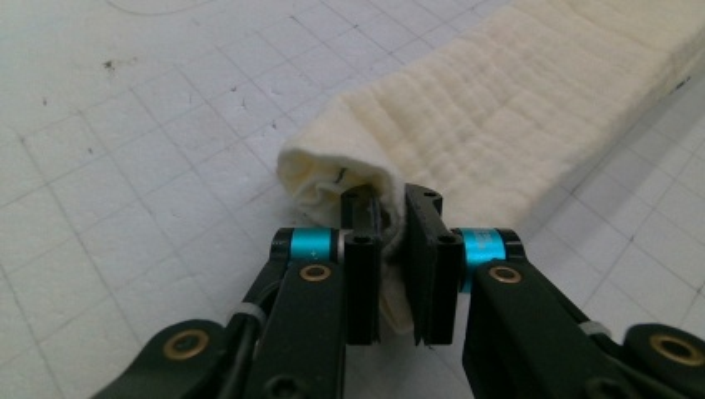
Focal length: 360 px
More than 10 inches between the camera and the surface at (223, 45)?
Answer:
no
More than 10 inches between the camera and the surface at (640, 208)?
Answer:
no
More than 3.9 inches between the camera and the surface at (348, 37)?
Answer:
yes
